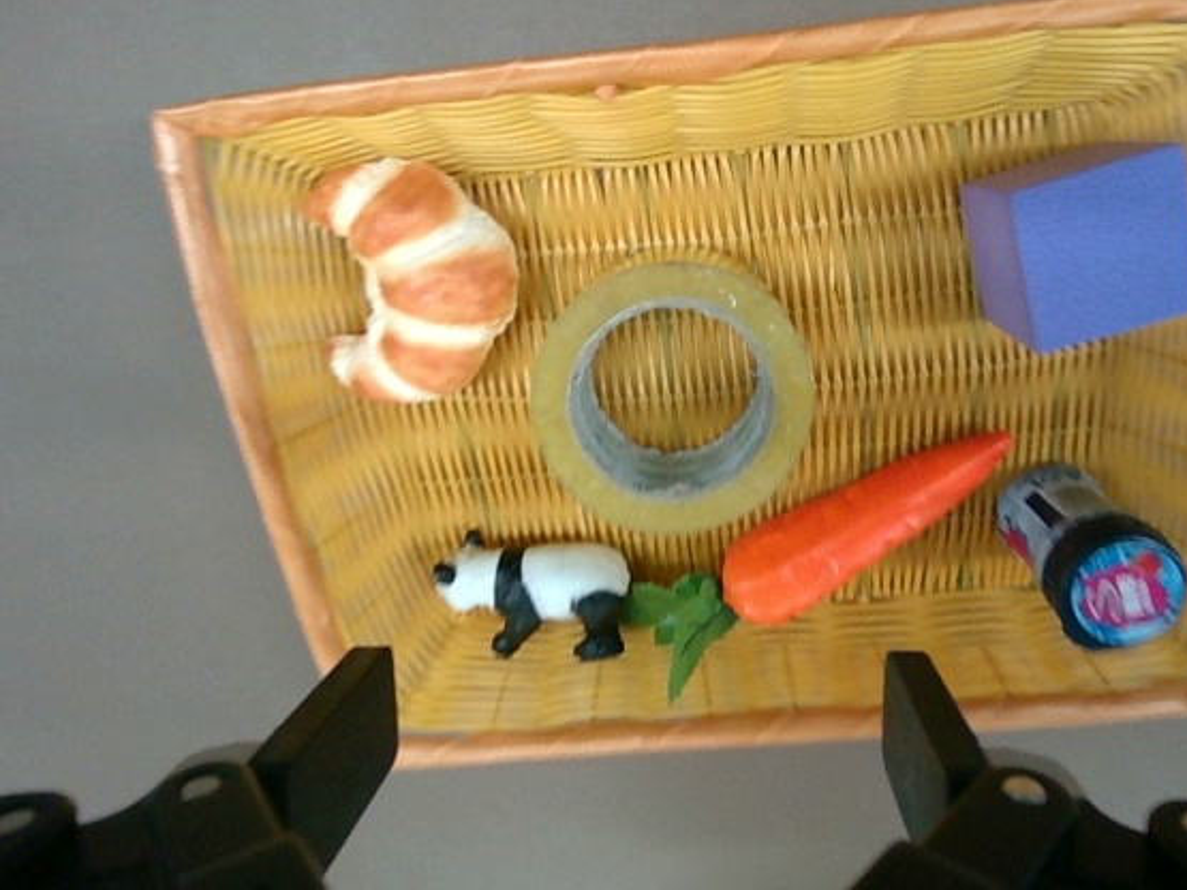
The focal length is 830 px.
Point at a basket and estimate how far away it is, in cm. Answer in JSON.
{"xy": [805, 157], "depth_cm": 34.5}
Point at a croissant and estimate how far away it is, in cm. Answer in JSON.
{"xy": [435, 253], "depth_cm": 31.2}
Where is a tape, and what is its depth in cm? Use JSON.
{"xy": [634, 484], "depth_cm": 34.1}
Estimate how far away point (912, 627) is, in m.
0.390
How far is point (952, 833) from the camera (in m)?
0.096
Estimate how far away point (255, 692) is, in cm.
43.0
